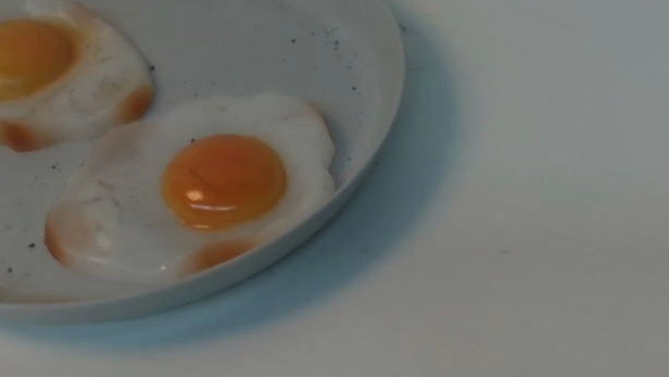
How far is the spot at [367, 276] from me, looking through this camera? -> The spot at [367, 276] sits about 29 centimeters away.
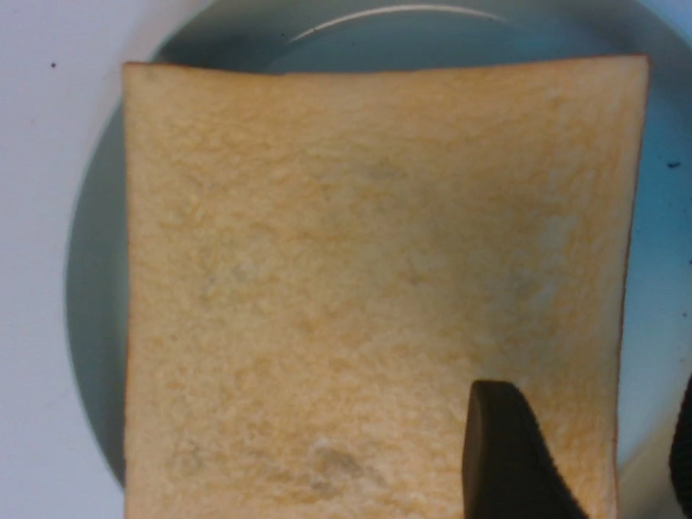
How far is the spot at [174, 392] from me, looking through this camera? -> The spot at [174, 392] sits about 14 centimeters away.
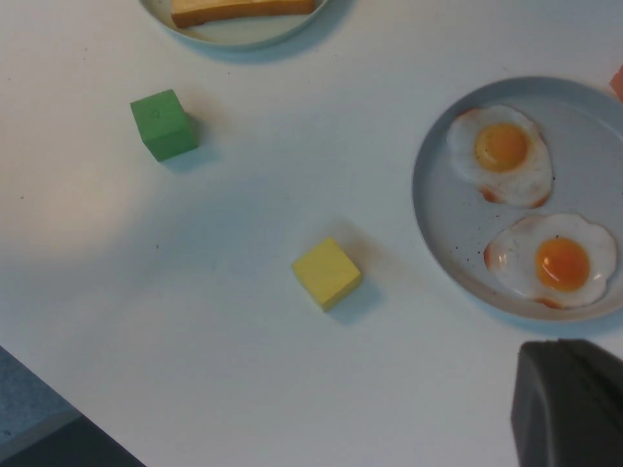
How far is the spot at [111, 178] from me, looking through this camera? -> The spot at [111, 178] sits about 47 centimeters away.
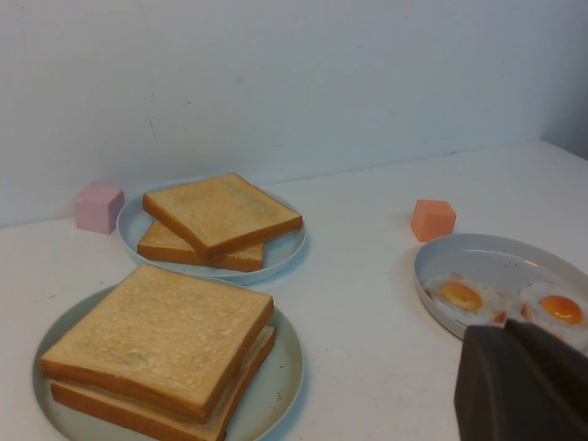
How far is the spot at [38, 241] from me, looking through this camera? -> The spot at [38, 241] sits about 53 centimeters away.
